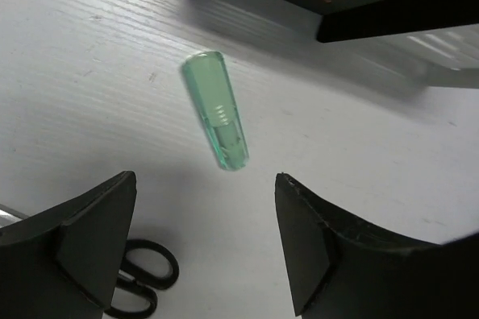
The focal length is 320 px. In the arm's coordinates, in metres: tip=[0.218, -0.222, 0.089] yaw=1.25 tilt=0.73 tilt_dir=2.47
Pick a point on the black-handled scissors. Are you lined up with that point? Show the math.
Black-handled scissors: at (144, 279)
Going straight down, the gripper lands at: (174, 145)
Gap right in the picture ≈ -0.025 m
Gap up in the picture ≈ -0.100 m
Picture right, in the arm's axes = (cos(yaw), sin(yaw)) = (cos(1.25), sin(1.25)) = (0.315, 0.949)
Picture up, in the arm's axes = (-sin(yaw), cos(yaw)) = (-0.949, 0.315)
Move = gap right * picture right + gap up * picture up = -0.025 * (0.315, 0.949) + (-0.100) * (-0.949, 0.315) = (0.087, -0.055) m
Goal = tip + move = (0.218, -0.222) + (0.087, -0.055) = (0.305, -0.277) m
Length of the move = sqrt(0.087^2 + (-0.055)^2) = 0.103 m
Lined up (within 0.02 m)? 0.103 >= 0.02, so no
